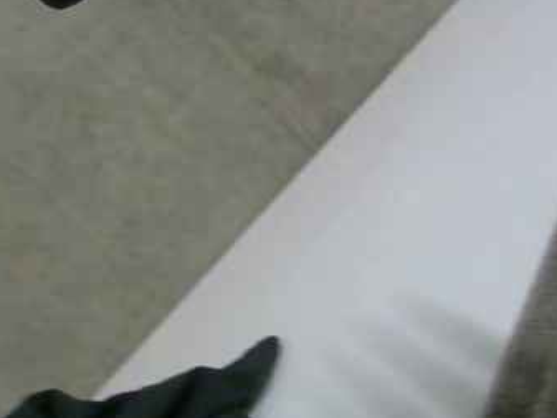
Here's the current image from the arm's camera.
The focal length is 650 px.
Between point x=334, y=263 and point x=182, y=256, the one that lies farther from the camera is point x=182, y=256.
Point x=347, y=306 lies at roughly 0.469 metres from the camera.
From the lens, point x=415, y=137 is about 0.589 metres away.
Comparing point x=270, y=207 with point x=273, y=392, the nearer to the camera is point x=273, y=392.
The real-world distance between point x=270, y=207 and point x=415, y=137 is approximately 0.194 metres.
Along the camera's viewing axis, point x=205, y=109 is 0.722 metres out.
